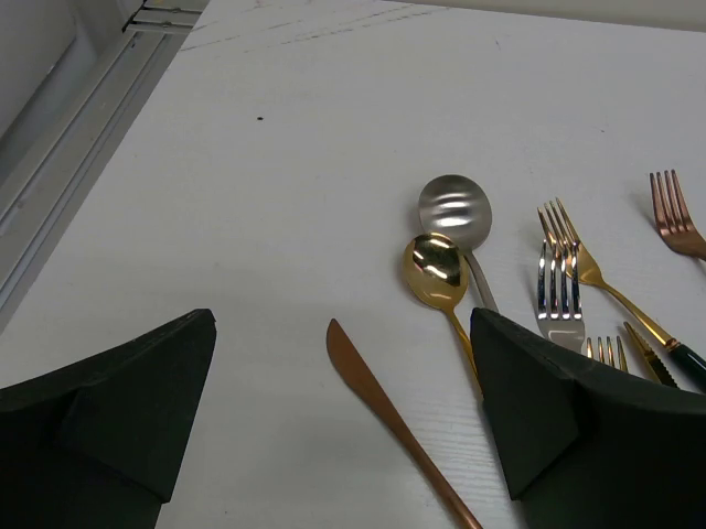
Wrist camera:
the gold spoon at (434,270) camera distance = 9.5 inches
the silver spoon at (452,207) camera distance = 10.4 inches
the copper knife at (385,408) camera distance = 8.5 inches
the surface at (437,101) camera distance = 14.1 inches
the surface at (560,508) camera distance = 3.4 inches
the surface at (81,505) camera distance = 3.1 inches
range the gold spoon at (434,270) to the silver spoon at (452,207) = 1.9 inches
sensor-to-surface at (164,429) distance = 4.4 inches
